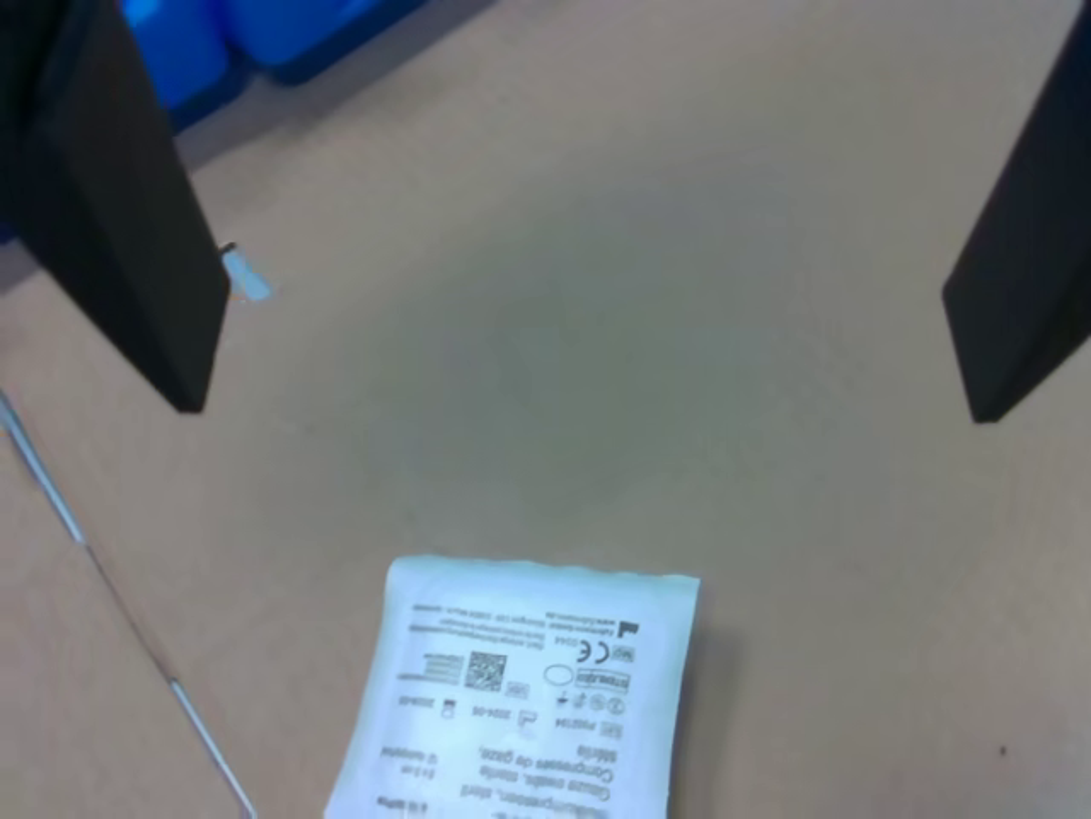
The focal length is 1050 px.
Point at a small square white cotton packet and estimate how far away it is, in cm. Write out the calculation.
Pixel: (524, 683)
Edges: (367, 685), (675, 711)
Apparent size = √((675 - 367)² + (711 - 685)²) = 309 px
Actual size ≈ 6.8 cm
Depth = focal length × actual size / apparent size = 1050 × 6.8 / 309 = 23.1 cm
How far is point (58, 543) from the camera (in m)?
0.289
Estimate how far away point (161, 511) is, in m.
0.292
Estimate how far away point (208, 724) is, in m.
0.260
